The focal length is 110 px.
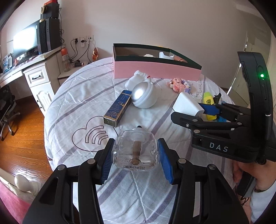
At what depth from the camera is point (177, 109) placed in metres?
0.175

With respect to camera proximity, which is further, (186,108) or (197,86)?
(197,86)

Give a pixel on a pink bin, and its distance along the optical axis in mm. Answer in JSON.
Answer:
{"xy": [155, 70], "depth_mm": 266}

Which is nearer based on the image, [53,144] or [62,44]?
[53,144]

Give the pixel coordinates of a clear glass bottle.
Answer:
(135, 151)

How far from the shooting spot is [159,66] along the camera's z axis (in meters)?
0.260

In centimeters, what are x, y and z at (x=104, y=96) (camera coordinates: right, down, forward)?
(-5.9, -3.2, 19.6)

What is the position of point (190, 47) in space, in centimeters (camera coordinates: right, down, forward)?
(87.9, -105.0, 128.3)

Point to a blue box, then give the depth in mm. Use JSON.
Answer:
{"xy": [118, 107], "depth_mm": 160}

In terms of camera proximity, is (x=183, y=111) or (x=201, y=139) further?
(x=183, y=111)

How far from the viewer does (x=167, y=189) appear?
0.090m

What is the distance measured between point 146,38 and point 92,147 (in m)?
1.431

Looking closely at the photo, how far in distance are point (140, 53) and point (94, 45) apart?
3.171 feet

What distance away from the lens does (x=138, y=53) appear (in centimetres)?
42.9

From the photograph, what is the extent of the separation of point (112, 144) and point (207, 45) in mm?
2121

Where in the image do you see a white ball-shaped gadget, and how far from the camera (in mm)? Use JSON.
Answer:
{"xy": [144, 95], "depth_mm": 158}

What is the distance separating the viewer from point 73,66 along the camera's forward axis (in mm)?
976

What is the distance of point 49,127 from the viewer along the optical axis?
0.132 m

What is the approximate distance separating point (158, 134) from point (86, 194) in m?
0.119

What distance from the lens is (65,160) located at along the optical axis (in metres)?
0.102

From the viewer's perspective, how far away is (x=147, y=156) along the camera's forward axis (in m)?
0.096
